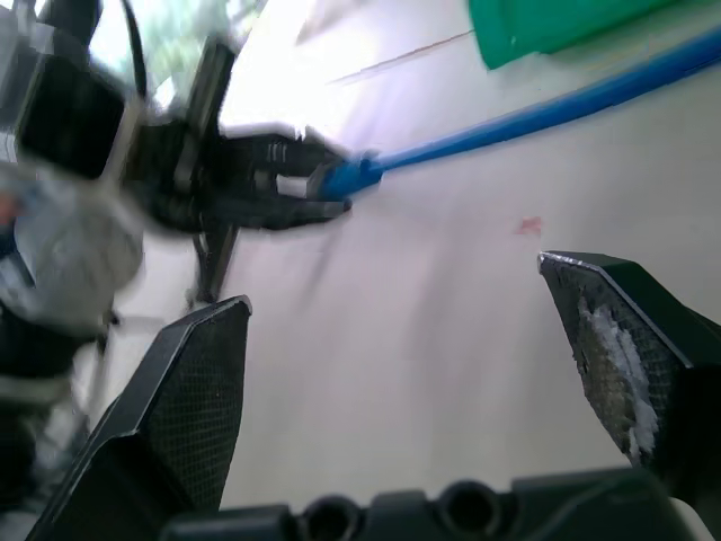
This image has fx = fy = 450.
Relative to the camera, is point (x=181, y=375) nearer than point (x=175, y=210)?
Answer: yes
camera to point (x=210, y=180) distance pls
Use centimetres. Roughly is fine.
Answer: I'd say 20 cm.
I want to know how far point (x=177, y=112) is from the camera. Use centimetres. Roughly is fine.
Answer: It's roughly 19 cm from the lens.
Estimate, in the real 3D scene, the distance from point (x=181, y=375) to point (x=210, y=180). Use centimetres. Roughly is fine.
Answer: That's roughly 14 cm.
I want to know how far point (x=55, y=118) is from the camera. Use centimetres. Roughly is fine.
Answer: That's 15 cm.
